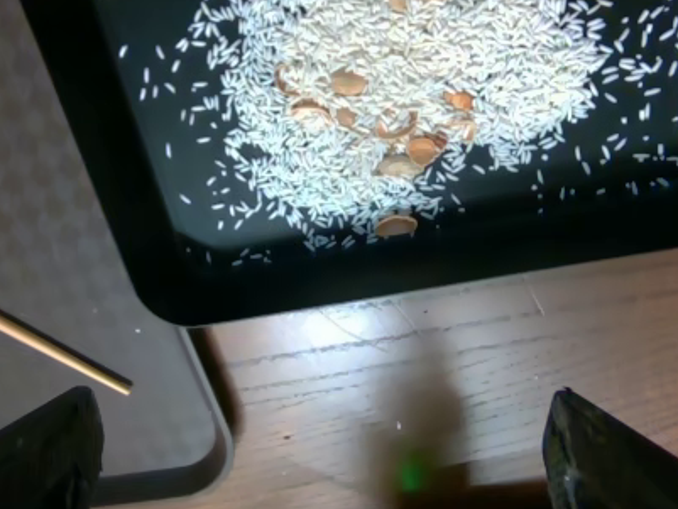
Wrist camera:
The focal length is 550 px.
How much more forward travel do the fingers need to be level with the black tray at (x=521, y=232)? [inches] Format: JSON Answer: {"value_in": 6.6}
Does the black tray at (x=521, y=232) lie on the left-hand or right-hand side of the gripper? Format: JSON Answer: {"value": "right"}
